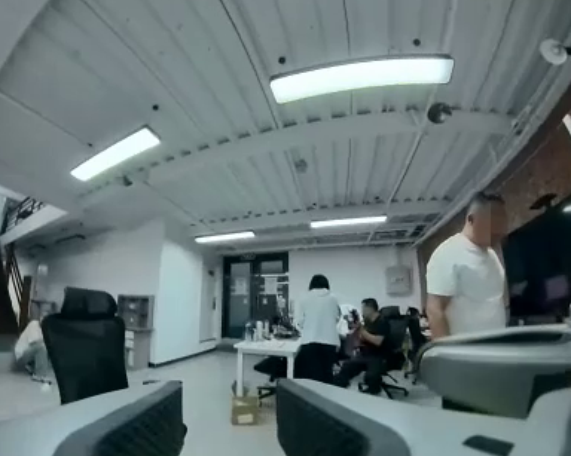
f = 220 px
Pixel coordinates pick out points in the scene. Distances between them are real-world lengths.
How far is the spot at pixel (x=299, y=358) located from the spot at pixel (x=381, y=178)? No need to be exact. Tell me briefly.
approx 2.6m
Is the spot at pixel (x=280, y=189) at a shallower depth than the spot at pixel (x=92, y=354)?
No
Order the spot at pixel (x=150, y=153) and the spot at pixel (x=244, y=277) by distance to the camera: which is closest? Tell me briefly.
The spot at pixel (x=150, y=153), it seems.
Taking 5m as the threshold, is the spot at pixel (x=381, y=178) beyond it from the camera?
No
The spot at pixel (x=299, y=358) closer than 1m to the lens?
No
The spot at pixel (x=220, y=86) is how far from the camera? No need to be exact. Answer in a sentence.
I'd estimate 1.7m.
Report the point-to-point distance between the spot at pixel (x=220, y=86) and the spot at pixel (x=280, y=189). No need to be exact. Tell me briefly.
Approximately 1.8m.
